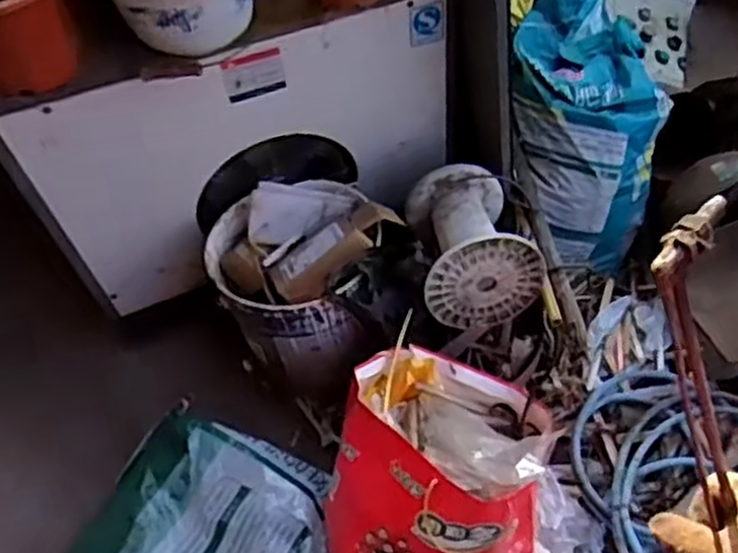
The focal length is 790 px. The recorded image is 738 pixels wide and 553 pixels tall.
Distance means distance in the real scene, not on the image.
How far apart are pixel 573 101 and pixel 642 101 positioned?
137 millimetres

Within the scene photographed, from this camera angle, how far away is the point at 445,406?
129.3 cm

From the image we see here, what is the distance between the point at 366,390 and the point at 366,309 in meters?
0.162

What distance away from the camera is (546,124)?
5.231 ft

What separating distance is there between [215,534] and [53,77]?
76.1cm

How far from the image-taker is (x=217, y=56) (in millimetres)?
1265

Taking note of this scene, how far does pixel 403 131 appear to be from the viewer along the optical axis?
158.9 cm

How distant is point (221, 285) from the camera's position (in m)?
1.464

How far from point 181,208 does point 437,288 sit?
0.480 metres

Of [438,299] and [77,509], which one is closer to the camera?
[438,299]

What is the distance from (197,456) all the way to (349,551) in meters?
0.345

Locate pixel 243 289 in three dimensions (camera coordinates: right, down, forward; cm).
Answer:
(-21.8, 2.4, 148.6)

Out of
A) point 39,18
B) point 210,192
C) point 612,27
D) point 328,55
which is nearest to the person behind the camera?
point 39,18

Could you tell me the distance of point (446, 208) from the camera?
1522 mm

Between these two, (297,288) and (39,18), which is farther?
(297,288)

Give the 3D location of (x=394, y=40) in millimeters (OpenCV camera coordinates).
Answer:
(49, -413, 1395)

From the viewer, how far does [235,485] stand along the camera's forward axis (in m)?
1.418

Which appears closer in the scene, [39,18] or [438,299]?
[39,18]

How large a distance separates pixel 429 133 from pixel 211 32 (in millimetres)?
543

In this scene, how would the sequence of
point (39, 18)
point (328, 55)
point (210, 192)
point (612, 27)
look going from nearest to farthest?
point (39, 18) < point (328, 55) < point (210, 192) < point (612, 27)

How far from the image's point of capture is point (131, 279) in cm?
158.1

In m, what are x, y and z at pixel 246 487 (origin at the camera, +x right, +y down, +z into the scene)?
(-0.203, 0.363, 1.410)

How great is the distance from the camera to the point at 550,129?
158.5 centimetres
